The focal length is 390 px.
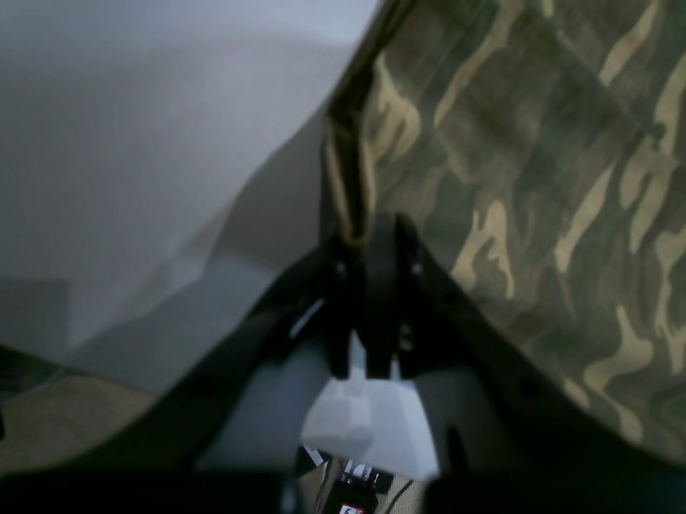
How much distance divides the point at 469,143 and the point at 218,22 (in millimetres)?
99

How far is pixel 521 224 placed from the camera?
152 millimetres

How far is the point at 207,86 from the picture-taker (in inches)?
5.32

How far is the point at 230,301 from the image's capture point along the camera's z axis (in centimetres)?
13.4

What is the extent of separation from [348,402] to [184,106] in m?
0.116

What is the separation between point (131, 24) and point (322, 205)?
0.085 metres

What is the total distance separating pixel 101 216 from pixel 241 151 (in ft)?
0.160

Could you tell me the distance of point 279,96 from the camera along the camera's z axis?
0.453ft

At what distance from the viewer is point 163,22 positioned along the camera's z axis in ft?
0.436

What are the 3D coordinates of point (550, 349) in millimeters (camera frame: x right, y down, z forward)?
(86, 38, 155)

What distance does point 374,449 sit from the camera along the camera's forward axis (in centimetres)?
13.8

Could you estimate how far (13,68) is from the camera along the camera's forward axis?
128 mm

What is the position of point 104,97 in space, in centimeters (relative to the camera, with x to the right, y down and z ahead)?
(-7.7, -5.2, 13.1)

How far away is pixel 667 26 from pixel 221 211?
0.218m

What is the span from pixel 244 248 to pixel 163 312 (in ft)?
0.109

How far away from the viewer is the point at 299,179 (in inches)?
5.44

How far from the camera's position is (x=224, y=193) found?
0.444 feet

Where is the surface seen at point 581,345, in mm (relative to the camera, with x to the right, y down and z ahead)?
(103, 38, 159)
